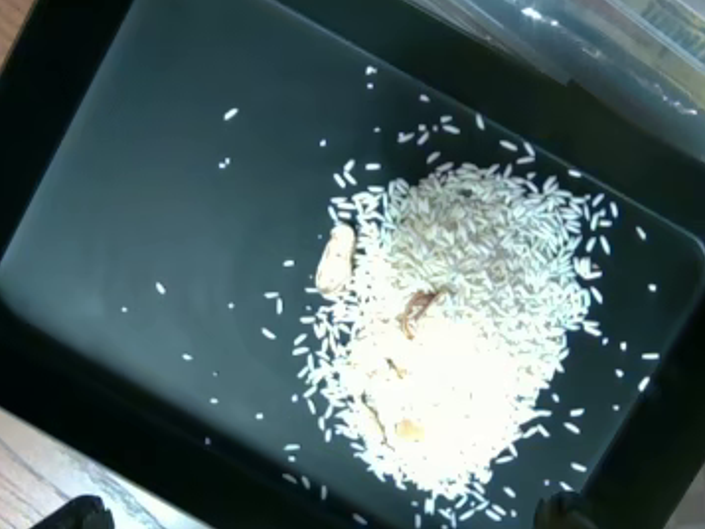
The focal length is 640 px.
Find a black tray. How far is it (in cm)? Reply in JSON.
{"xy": [145, 218], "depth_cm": 25.4}
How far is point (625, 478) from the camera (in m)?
0.24
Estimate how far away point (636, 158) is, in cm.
22.6
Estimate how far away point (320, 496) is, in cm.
25.8
